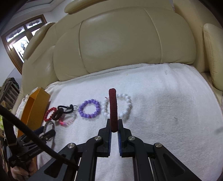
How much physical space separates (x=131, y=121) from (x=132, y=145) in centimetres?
9.3

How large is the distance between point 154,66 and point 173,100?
0.415 ft

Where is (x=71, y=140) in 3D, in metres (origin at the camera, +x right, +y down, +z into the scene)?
(-0.091, 0.110, 0.158)

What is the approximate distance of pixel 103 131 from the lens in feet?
0.279

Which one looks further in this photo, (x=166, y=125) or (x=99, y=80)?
(x=99, y=80)

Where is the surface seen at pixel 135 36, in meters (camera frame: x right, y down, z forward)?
(0.075, -0.177, 0.235)

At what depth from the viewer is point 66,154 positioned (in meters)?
0.046

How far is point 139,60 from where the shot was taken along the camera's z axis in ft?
0.870

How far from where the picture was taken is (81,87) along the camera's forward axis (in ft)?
0.938

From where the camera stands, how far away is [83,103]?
217mm

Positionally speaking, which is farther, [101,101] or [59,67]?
[59,67]

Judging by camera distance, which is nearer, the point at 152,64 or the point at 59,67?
the point at 152,64

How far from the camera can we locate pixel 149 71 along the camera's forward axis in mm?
234

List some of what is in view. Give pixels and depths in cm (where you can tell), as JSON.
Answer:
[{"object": "dark red ring bangle", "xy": [113, 108]}, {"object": "cream leather sofa", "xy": [126, 41], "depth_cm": 24.7}, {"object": "white bead bracelet", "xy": [127, 108]}, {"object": "purple bead bracelet", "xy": [89, 110]}, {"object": "black cable", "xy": [34, 137]}]

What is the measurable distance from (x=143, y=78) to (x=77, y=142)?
0.228 m

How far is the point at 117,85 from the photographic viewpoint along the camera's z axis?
236 mm

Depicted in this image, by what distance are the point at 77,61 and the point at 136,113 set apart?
28.5 centimetres

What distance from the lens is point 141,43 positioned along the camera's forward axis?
0.239 metres
